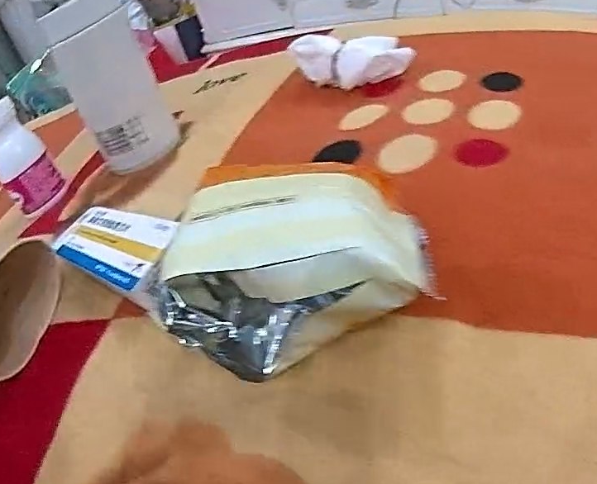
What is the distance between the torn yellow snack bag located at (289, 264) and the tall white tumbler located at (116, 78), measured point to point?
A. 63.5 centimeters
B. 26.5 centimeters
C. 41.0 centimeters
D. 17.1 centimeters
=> B. 26.5 centimeters
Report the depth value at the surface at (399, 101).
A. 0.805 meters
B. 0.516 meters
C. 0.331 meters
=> C. 0.331 meters
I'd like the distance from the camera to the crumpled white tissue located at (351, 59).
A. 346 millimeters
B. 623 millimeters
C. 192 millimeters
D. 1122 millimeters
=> A. 346 millimeters
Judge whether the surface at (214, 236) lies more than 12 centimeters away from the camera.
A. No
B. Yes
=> B. Yes
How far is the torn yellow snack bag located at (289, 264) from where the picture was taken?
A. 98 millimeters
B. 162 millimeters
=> B. 162 millimeters
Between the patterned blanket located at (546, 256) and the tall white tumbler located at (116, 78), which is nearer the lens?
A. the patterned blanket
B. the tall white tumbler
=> A. the patterned blanket
